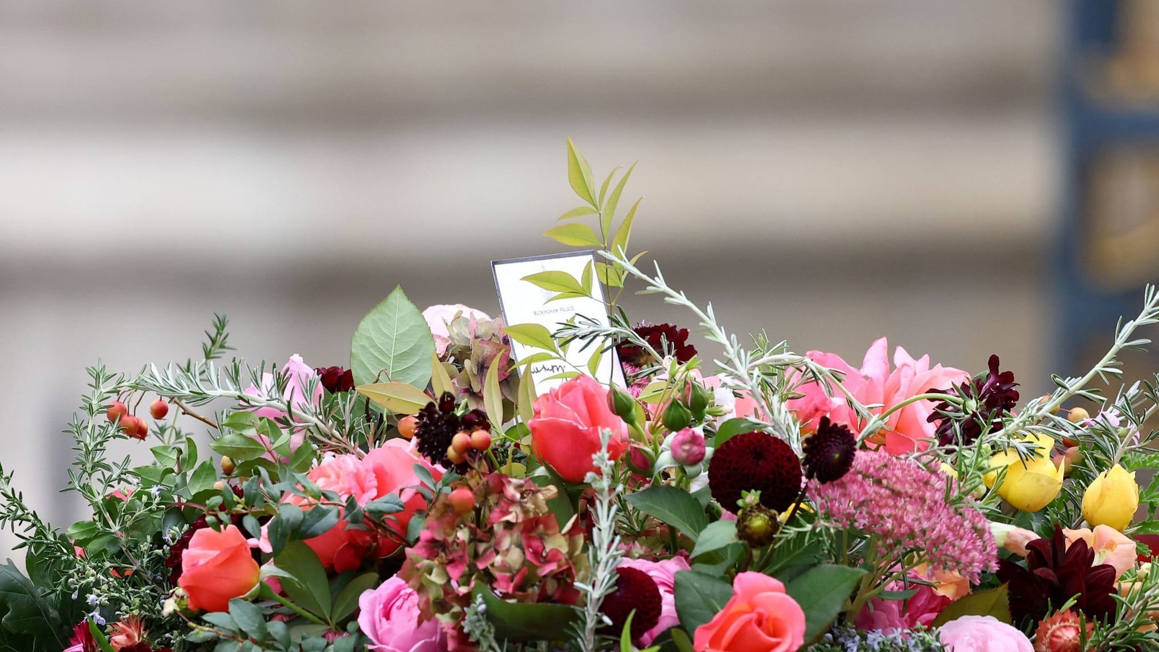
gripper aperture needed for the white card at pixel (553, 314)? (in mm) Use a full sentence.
From the image, the width of the white card at pixel (553, 314) is estimated at 83 mm.

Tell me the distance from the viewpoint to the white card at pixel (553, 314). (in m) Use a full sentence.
Measured from the camera, the white card at pixel (553, 314) is 0.94 m away.

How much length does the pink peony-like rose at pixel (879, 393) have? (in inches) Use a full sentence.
At full length, the pink peony-like rose at pixel (879, 393) measures close to 5 in.

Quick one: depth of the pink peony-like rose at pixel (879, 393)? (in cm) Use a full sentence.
In this image, the depth of the pink peony-like rose at pixel (879, 393) is roughly 90 cm.

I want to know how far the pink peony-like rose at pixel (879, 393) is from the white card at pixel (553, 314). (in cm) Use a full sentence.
The pink peony-like rose at pixel (879, 393) and the white card at pixel (553, 314) are 26 cm apart.

